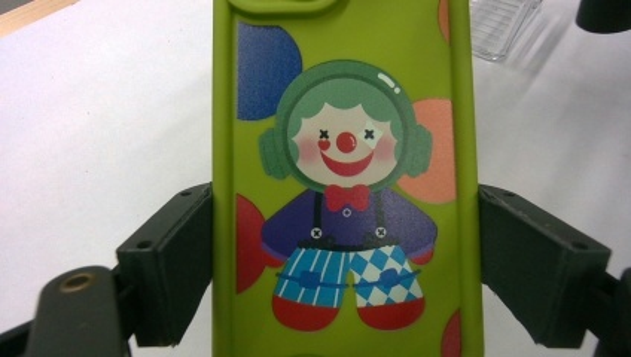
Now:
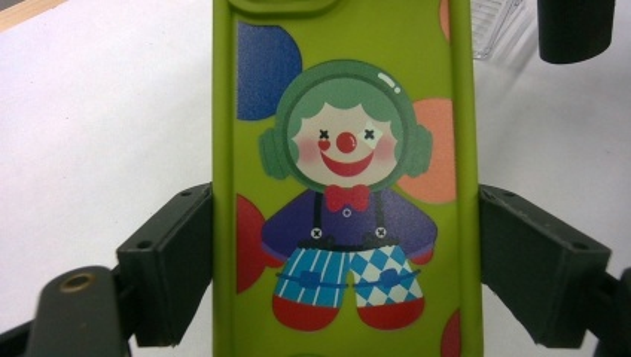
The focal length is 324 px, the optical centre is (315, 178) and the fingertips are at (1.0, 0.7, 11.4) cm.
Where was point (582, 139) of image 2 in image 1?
[599, 142]
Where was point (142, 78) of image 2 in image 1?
[159, 74]
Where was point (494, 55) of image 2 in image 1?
[510, 57]
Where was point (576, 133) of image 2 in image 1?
[593, 136]
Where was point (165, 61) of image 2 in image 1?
[182, 59]
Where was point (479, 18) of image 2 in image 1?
[496, 21]
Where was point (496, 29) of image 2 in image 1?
[512, 31]
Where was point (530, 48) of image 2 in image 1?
[546, 50]
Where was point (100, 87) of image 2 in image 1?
[118, 82]
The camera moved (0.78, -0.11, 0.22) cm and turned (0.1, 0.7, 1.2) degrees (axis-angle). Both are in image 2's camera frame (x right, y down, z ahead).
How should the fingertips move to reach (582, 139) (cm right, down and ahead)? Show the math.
Match in image 1: (599, 142)
Lens distortion: small
Without the rotation = (599, 142) rotated by (-0.1, -0.7, -1.2) degrees = (591, 137)
Parallax in x = 591 - 582 = 9 px, too small to triangulate
Depth by eye ≈ 20.2 cm
Right of the camera ≈ 16.8 cm
Down from the camera ≈ -2.5 cm
Offset = (right, down, depth) - fingertips = (16.8, -2.5, 20.2) - (1.0, 0.7, 11.4) = (15.8, -3.2, 8.8) cm
Between the fingers? no
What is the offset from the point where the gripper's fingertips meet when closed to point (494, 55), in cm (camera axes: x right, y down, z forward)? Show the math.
Match in image 1: (510, 57)
Lens distortion: small
Without the rotation = (510, 57) rotated by (-0.1, -0.7, -1.2) degrees = (502, 55)
Parallax in x = 502 - 494 = 8 px, too small to triangulate
Depth by eye ≈ 24.7 cm
Right of the camera ≈ 13.8 cm
Down from the camera ≈ -9.5 cm
Offset = (right, down, depth) - fingertips = (13.8, -9.5, 24.7) - (1.0, 0.7, 11.4) = (12.8, -10.2, 13.3) cm
Between the fingers? no
